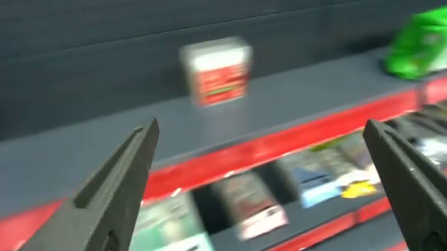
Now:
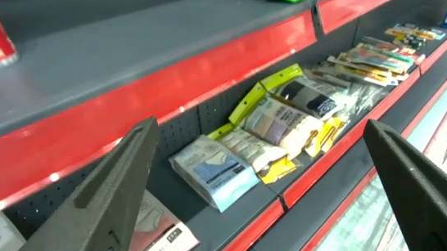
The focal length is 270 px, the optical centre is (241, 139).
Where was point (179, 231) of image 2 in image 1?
[275, 211]
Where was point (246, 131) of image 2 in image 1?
[339, 151]
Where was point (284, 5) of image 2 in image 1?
[402, 82]
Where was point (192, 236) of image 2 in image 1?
[285, 217]
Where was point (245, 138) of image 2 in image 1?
[337, 156]
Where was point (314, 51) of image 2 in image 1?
hidden
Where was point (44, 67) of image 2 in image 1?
[258, 103]
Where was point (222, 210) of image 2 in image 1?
[307, 207]
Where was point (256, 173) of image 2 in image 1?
[339, 187]
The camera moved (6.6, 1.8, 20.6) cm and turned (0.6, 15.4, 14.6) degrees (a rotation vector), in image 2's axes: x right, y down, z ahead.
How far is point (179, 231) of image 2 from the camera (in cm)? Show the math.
In image 1: (275, 211)
Lens distortion: small
Corrected for the turn = (275, 211) rotated by (-0.6, -15.4, -14.6) degrees = (220, 212)
Shift in x = 220 − 179 = 41 px
Pixels from centre = 220 − 241 = -21 px
Depth = (focal length × move right − pixels from centre × move ahead) ÷ shift = (270 × 6.6 − (-21) × 20.6) ÷ 41 = (1782 − (-432.6)) ÷ 41 = 2214.6 ÷ 41 = 54.0 cm
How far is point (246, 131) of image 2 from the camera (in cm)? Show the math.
In image 1: (339, 151)
Lens distortion: small
Corrected for the turn = (339, 151) rotated by (-0.6, -15.4, -14.6) degrees = (263, 138)
Shift in x = 263 − 246 = 17 px
Pixels from centre = 263 − 241 = 22 px
Depth = (focal length × move right − pixels from centre × move ahead) ÷ shift = (270 × 6.6 − 22 × 20.6) ÷ 17 = (1782 − 453.2) ÷ 17 = 1328.8 ÷ 17 = 78.2 cm
